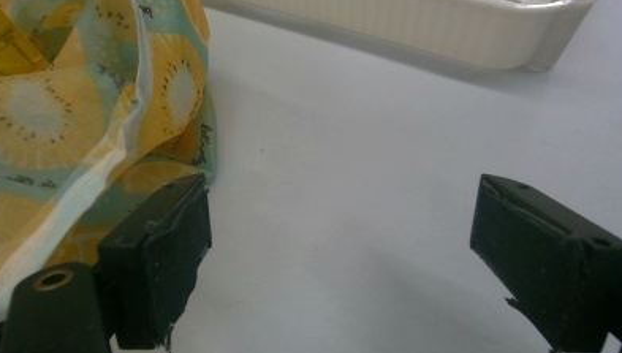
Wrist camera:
Question: Estimate the camera's range to the surface at <231, 10>. Give it in cm.
Answer: 24.1

Question: Could you check which is nearer to the camera, the surface at <372, 124> or the surface at <87, 261>?
Answer: surface at <87, 261>

Question: Based on this photo, what's the distance between the surface at <15, 280> and the surface at <87, 261> in cm?
Answer: 5.4

Question: Which sits in front relative to the camera, the surface at <49, 187> or the surface at <568, 163>?
Answer: surface at <49, 187>

Question: Where along the depth axis is the surface at <40, 274>, counting from the camera in cm?
Answer: 6.1

Question: From the camera, how far is the surface at <15, 280> in cm?
Answer: 7.4

